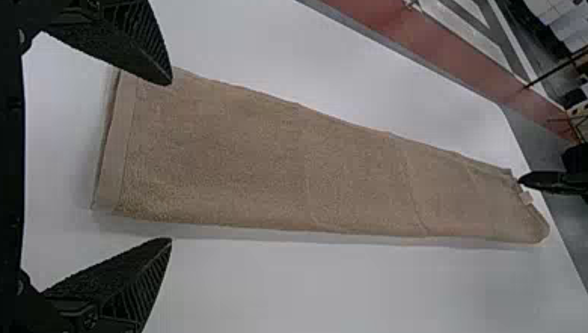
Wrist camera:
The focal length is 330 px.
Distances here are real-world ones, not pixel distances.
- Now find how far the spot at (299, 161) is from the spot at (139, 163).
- Around 18 cm
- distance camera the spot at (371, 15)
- Around 270 cm
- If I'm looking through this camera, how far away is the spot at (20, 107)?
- Around 10 cm
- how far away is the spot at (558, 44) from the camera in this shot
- Around 723 cm
